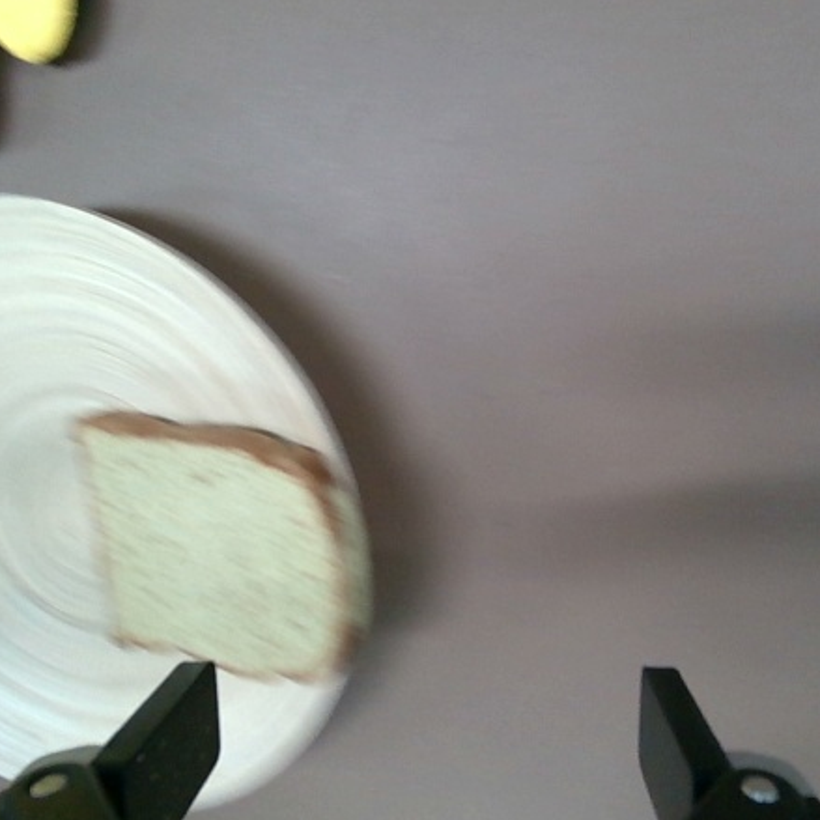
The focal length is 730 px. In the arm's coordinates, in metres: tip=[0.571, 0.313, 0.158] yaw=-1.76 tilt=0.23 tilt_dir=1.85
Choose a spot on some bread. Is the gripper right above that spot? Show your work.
Bread: pixel (230, 529)
Where the gripper would land: (530, 476)
Gap right in the picture ≈ -0.121 m
Gap up in the picture ≈ -0.016 m
Picture right, in the arm's axes = (cos(yaw), sin(yaw)) = (cos(-1.76), sin(-1.76)) = (-0.188, -0.982)
Picture up, in the arm's axes = (-sin(yaw), cos(yaw)) = (0.982, -0.188)
Move = gap right * picture right + gap up * picture up = -0.121 * (-0.188, -0.982) + (-0.016) * (0.982, -0.188) = (0.007, 0.122) m
New position = tip + move = (0.571, 0.313) + (0.007, 0.122) = (0.578, 0.435) m
Length of the move = sqrt(0.007^2 + 0.122^2) = 0.122 m
Lined up (within 0.02 m)? 0.122 >= 0.02, so no
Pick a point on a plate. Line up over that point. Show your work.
Plate: pixel (32, 312)
Where the gripper would land: (530, 476)
Gap right in the picture ≈ -0.221 m
Gap up in the picture ≈ 0.073 m
Picture right, in the arm's axes = (cos(yaw), sin(yaw)) = (cos(-1.76), sin(-1.76)) = (-0.188, -0.982)
Picture up, in the arm's axes = (-sin(yaw), cos(yaw)) = (0.982, -0.188)
Move = gap right * picture right + gap up * picture up = -0.221 * (-0.188, -0.982) + 0.073 * (0.982, -0.188) = (0.113, 0.203) m
New position = tip + move = (0.571, 0.313) + (0.113, 0.203) = (0.684, 0.516) m
Length of the move = sqrt(0.113^2 + 0.203^2) = 0.232 m
Already lined up (within 0.02 m)? 0.232 >= 0.02, so no
